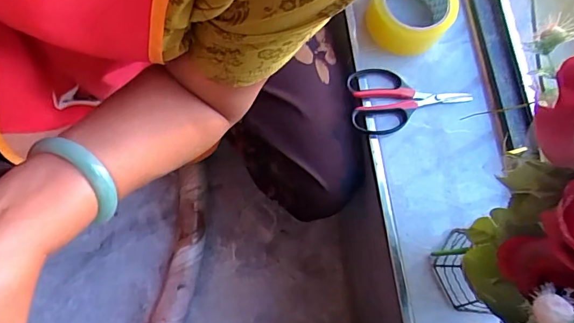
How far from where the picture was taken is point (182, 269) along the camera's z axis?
0.671m

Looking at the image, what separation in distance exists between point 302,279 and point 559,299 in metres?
0.566

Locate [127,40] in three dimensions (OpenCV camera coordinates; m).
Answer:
(-0.096, -0.073, 0.255)

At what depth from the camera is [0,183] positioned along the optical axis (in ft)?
0.804

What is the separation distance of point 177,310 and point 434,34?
0.535 meters

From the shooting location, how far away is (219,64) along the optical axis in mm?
291

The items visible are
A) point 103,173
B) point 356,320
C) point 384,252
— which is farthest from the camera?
point 356,320

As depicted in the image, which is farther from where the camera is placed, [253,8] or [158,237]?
[158,237]

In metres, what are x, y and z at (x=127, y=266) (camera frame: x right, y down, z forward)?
(-0.268, 0.177, 0.714)

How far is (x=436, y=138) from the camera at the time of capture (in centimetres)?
51.8

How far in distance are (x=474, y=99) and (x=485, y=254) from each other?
305 mm

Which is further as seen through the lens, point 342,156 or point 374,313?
point 374,313

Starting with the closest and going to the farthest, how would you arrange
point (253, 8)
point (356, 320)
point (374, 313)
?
point (253, 8), point (374, 313), point (356, 320)

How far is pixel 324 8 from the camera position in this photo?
0.251 metres

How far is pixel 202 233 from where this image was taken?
0.693 meters

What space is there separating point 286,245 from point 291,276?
5.4 cm

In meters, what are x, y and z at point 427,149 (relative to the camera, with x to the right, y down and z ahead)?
(0.171, -0.015, 0.515)

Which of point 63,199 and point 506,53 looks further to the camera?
point 506,53

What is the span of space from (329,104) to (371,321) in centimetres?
31.2

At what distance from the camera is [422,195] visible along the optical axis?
50.3cm

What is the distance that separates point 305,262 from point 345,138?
11.21 inches

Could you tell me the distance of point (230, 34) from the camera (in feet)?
0.840

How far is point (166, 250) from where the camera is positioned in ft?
2.348
